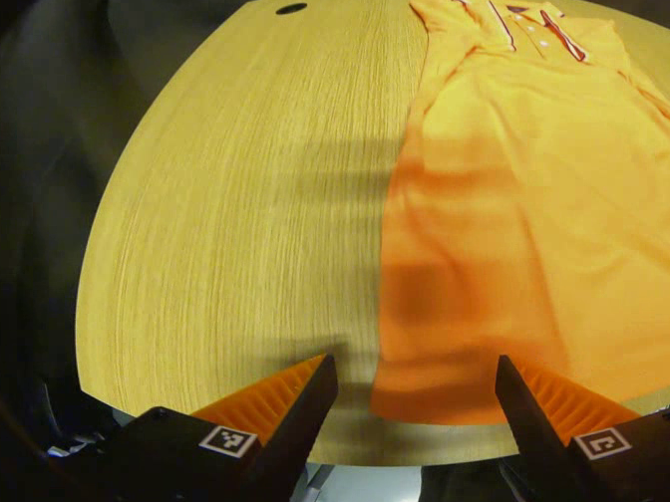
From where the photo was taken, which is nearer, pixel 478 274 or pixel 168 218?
pixel 478 274

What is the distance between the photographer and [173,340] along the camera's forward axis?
21.9cm

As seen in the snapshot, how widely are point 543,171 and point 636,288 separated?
0.12m

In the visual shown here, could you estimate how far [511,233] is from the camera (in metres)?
0.18

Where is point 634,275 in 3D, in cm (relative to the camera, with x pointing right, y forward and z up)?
(20.2, 14.6, -2.4)

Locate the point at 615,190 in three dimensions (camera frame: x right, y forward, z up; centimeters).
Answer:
(21.4, 17.2, 5.2)

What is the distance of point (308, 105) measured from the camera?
281 millimetres

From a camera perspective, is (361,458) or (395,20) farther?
(395,20)

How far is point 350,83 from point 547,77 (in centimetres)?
21.3

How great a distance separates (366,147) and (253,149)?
0.10 meters

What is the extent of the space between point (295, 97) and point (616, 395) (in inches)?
15.77

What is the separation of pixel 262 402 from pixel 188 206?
0.21 m

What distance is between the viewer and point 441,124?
0.774 feet

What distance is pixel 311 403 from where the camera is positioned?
11.8 centimetres

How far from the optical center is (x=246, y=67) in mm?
343

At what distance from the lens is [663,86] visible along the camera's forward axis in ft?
0.64

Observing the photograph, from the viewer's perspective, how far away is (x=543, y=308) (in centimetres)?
16.1

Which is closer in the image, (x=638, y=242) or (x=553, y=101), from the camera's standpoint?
(x=638, y=242)

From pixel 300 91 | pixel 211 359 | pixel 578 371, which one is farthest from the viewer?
pixel 300 91

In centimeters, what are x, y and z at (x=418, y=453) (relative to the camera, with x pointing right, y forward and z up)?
(4.1, 15.5, -14.4)

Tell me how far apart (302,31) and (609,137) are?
0.43m

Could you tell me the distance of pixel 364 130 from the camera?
0.829 feet

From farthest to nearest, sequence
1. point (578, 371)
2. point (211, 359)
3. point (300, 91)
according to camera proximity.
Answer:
point (300, 91) → point (211, 359) → point (578, 371)
